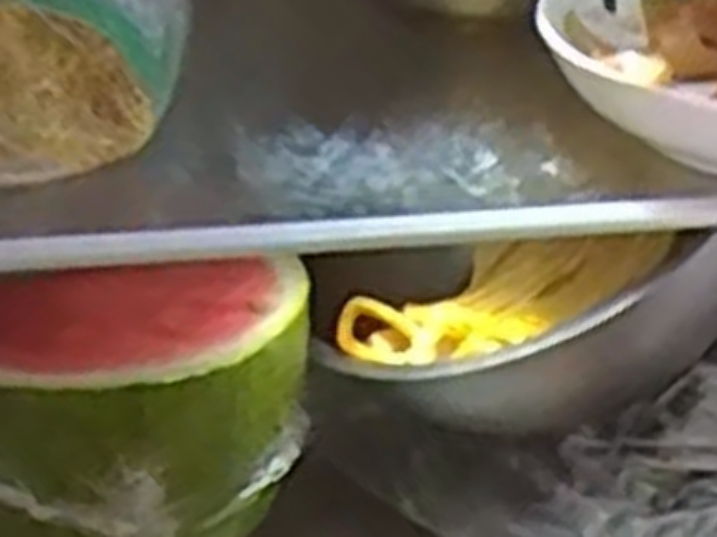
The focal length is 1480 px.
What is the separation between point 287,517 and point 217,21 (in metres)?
0.241

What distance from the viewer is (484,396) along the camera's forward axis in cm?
58.2

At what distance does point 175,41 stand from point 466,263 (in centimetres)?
20.0

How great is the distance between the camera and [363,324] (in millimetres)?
605

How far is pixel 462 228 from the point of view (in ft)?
1.529

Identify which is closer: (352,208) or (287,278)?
(352,208)

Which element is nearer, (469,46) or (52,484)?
(52,484)

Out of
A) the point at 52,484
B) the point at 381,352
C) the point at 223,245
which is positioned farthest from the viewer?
the point at 381,352

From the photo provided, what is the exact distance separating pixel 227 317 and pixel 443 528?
0.142 m

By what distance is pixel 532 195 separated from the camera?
0.496m

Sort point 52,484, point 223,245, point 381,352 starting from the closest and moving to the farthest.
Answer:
1. point 223,245
2. point 52,484
3. point 381,352

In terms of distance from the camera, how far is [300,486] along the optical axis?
713mm

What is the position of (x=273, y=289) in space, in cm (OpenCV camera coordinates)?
(-3.3, 0.8, 56.5)

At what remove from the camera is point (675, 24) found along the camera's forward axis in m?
0.554

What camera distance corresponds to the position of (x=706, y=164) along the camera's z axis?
49.9 centimetres

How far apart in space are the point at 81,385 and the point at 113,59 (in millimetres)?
113

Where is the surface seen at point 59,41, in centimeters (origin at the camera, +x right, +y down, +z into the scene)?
(-9.7, -7.4, 48.3)

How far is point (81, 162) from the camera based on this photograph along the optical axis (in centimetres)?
48.6

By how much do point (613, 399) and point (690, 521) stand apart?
5.9 centimetres

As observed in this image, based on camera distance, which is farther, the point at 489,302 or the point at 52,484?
the point at 489,302

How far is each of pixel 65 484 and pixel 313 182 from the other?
0.138 m

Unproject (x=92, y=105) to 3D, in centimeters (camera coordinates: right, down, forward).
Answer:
(-8.8, -5.4, 49.3)

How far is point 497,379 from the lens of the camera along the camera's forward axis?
0.567 meters
